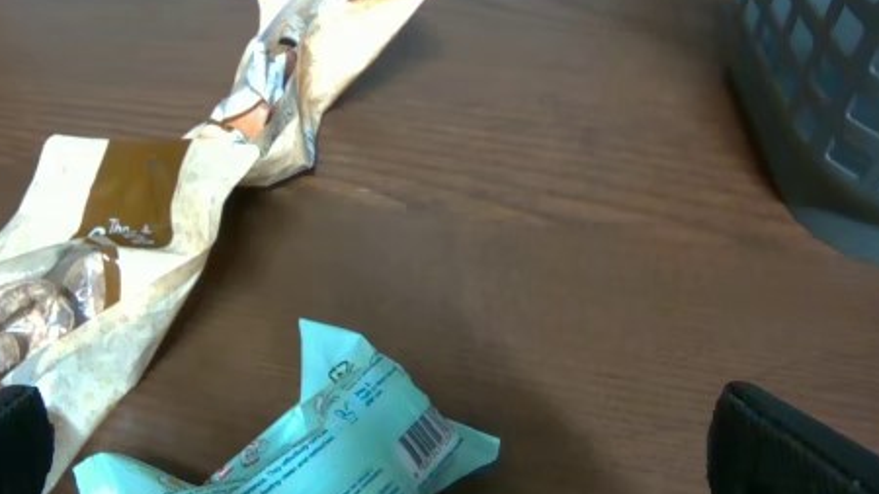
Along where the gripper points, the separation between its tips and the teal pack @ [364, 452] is 6.7 centimeters.
